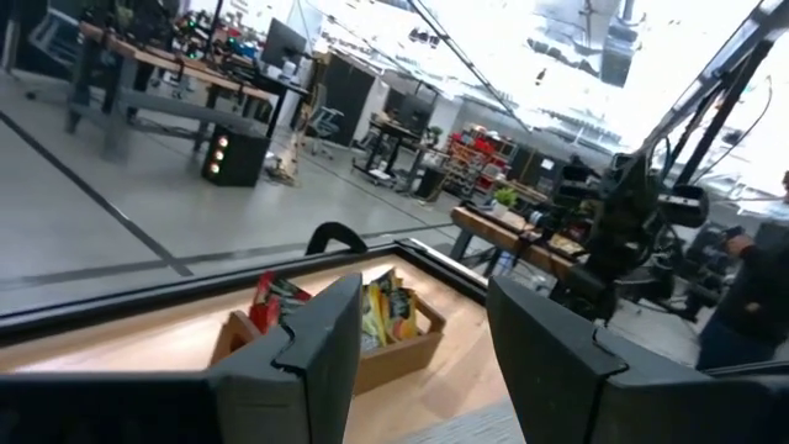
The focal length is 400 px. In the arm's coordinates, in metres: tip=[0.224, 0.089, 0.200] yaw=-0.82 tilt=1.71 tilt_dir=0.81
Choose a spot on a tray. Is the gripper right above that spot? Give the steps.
Tray: at (397, 358)
Spot straight below the gripper: below the image
Offset right in the image ≈ 0.061 m
Offset up in the image ≈ 0.274 m
Image right, in the arm's axes = (cos(yaw), sin(yaw)) = (cos(-0.82), sin(-0.82)) = (0.682, -0.731)
Image up, in the arm's axes = (-sin(yaw), cos(yaw)) = (0.731, 0.682)
Move = offset right × image right + offset up × image up = 0.061 × (0.682, -0.731) + 0.274 × (0.731, 0.682) = (0.242, 0.142) m
New position = tip + move = (0.224, 0.089) + (0.242, 0.142) = (0.466, 0.231) m
Length of the move = √(0.242² + 0.142²) = 0.281 m
Lined up (within 0.02 m)? 0.281 ≥ 0.02, so no
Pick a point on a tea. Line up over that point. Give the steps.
Tea: at (385, 307)
Spot straight below the gripper: below the image
Offset right in the image ≈ 0.030 m
Offset up in the image ≈ 0.296 m
Image right, in the arm's axes = (cos(yaw), sin(yaw)) = (cos(-0.82), sin(-0.82)) = (0.682, -0.731)
Image up, in the arm's axes = (-sin(yaw), cos(yaw)) = (0.731, 0.682)
Move = offset right × image right + offset up × image up = 0.030 × (0.682, -0.731) + 0.296 × (0.731, 0.682) = (0.237, 0.180) m
New position = tip + move = (0.224, 0.089) + (0.237, 0.180) = (0.461, 0.269) m
Length of the move = √(0.237² + 0.180²) = 0.298 m
Already lined up (within 0.02 m)? 0.298 ≥ 0.02, so no
